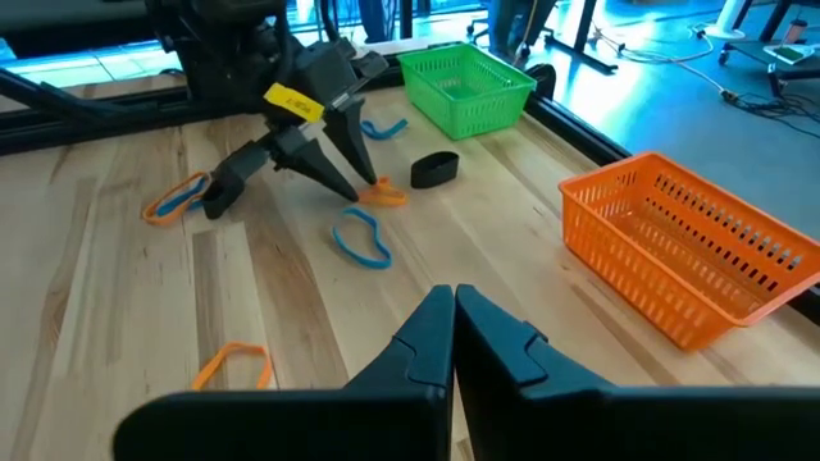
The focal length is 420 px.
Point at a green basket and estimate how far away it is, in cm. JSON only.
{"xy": [470, 77], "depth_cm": 57.5}
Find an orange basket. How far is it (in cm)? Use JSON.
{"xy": [701, 260], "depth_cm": 33.7}
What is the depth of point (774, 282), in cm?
30.0
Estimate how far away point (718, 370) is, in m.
0.269
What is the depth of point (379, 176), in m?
0.432
